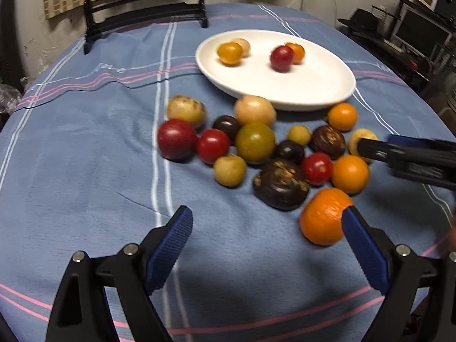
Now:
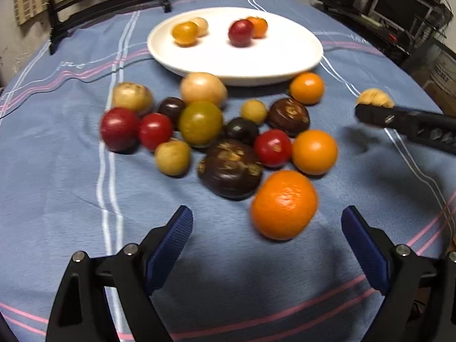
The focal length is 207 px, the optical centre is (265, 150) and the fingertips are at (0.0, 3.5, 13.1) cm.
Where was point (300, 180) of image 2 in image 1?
[343, 195]
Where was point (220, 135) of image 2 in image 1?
[273, 154]
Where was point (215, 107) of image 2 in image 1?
[269, 129]
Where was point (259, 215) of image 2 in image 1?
[308, 223]
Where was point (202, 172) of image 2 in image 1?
[258, 185]
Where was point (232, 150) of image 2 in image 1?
[285, 168]
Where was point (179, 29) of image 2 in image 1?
[225, 49]
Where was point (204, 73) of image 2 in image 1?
[258, 97]
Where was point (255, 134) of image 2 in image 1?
[302, 155]
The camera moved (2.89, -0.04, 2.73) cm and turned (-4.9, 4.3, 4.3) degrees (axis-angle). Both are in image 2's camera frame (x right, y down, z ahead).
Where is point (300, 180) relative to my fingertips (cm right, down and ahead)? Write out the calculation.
Same point in image 1: (343, 195)
Lens distortion: too large to triangulate
Depth by eye ≈ 12.6 cm
Right of the camera = (x - centre x) · depth / focal length = (300 - 265) · 12.6 / 207 = 2.1 cm
Down from the camera = (y - centre y) · depth / focal length = (180 - 150) · 12.6 / 207 = 1.8 cm
From the fingertips = (right, down, depth) - fingertips = (2.1, 1.8, 12.6) - (0.0, 3.5, 13.1) = (2.1, -1.7, -0.5) cm
Would closing now pinch that exact spot? maybe
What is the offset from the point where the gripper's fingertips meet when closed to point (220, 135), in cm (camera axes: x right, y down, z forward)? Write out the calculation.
Same point in image 1: (273, 154)
Lens distortion: small
Without the rotation = (273, 154) rotated by (4.9, -4.3, -4.3) degrees = (257, 136)
Disparity in x = 257 - 220 = 37 px
Pixels from centre = 257 - 265 = -8 px
Depth = (focal length · move right - pixels from centre · move ahead) / disparity = (207 · 2.89 - (-8) · 2.73) / 37 = (598.23 - (-21.84)) / 37 = 620.07 / 37 = 16.8 cm
Right of the camera = (x - centre x) · depth / focal length = (220 - 265) · 16.8 / 207 = -3.7 cm
Down from the camera = (y - centre y) · depth / focal length = (135 - 150) · 16.8 / 207 = -1.2 cm
From the fingertips = (right, down, depth) - fingertips = (-3.7, -1.2, 16.8) - (0.0, 3.5, 13.1) = (-3.7, -4.7, 3.7) cm
Would closing now pinch that exact spot? no
